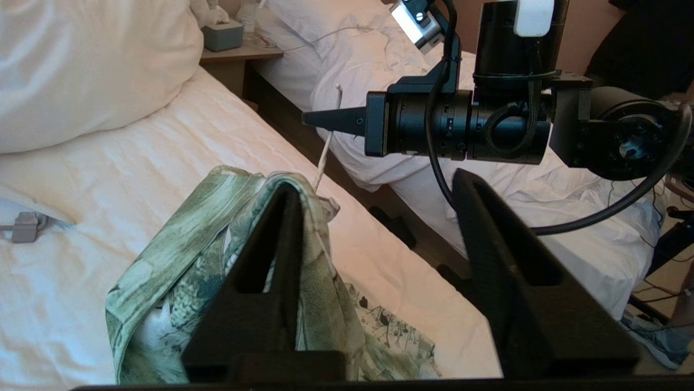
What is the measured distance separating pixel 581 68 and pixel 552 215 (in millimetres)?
1606

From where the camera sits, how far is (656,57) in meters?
1.76

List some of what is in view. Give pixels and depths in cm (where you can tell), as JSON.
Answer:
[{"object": "shirt", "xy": [217, 254]}, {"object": "large pillow", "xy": [82, 65], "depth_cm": 65.3}]

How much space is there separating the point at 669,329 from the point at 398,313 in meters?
1.47

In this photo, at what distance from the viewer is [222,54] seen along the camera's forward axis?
140.6 centimetres

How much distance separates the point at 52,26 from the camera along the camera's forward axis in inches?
24.12

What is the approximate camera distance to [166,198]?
26.25 inches

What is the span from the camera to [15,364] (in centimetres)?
42.0

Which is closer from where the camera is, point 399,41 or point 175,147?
point 175,147

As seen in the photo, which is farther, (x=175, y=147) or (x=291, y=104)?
(x=291, y=104)

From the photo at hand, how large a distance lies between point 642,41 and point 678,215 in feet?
3.78

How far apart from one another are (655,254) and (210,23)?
182.2cm

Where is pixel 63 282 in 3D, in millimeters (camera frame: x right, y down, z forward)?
(-416, 122, 504)

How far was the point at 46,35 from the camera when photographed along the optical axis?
607 millimetres

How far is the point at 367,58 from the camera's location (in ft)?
4.22

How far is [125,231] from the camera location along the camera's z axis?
59.3cm

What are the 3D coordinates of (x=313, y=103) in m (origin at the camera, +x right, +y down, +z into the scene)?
(-0.134, -0.371, 1.352)

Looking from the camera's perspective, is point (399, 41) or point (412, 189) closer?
point (412, 189)
